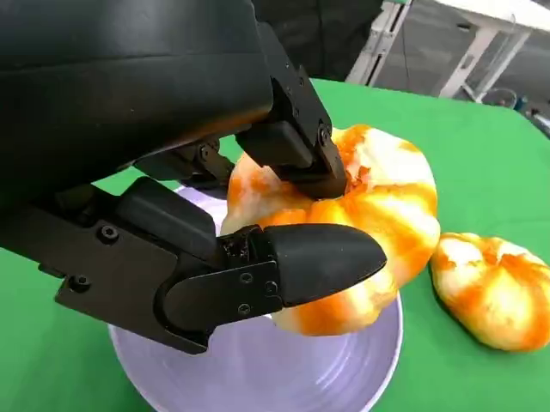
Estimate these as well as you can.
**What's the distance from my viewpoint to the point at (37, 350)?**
19.4 cm

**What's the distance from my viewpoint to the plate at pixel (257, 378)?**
20.5 cm

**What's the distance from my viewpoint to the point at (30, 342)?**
19.6 cm

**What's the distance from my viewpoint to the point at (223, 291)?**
9.1 cm

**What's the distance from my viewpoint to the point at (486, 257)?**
28.7 cm

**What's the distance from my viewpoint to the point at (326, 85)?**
50.0 cm

